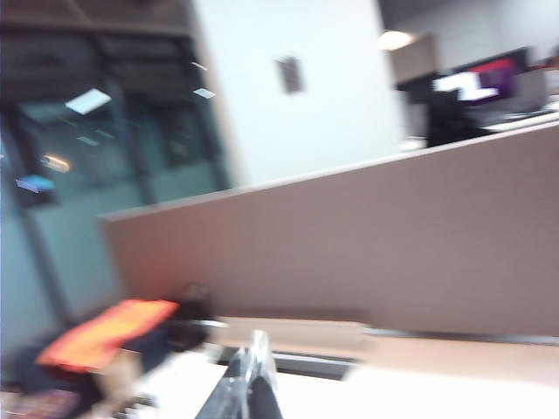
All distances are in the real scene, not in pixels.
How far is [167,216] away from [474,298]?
27.79 inches

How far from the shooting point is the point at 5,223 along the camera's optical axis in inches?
133.65

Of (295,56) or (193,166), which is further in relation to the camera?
(193,166)

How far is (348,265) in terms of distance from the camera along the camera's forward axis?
2.451 feet

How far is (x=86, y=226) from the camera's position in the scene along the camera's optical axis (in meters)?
3.817

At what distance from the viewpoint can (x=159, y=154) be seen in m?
4.352

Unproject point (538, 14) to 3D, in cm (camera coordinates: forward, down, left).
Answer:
(391.9, -192.1, -251.4)

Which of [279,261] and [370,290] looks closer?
[370,290]

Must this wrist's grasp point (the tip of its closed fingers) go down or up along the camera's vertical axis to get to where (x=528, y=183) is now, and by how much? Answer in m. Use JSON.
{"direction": "up", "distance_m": 0.070}

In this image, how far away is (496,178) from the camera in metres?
0.562

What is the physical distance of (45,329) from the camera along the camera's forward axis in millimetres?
3515

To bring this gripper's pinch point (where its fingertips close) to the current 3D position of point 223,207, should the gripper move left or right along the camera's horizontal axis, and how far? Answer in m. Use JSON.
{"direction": "left", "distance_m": 0.127}

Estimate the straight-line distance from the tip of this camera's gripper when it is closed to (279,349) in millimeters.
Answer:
780

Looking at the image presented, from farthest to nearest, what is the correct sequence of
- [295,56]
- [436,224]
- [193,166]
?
[193,166]
[295,56]
[436,224]

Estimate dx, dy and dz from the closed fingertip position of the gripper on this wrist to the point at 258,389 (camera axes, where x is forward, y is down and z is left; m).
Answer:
(-0.012, 0.001, -0.003)

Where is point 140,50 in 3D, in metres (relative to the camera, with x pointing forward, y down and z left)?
(4.289, -1.699, 1.550)

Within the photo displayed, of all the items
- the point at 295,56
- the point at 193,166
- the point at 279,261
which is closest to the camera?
the point at 279,261

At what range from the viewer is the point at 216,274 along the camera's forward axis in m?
0.962

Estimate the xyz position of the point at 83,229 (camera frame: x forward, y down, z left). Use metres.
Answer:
(3.802, 0.199, 1.915)

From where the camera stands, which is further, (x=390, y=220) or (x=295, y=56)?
(x=295, y=56)

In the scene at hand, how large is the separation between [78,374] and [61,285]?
129.73 inches

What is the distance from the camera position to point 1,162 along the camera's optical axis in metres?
3.411

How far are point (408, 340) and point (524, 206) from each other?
0.328 metres

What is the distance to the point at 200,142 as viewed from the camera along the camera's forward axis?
4.672 m

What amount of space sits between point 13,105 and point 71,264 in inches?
59.12

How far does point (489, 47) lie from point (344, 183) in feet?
14.515

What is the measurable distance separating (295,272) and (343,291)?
108 mm
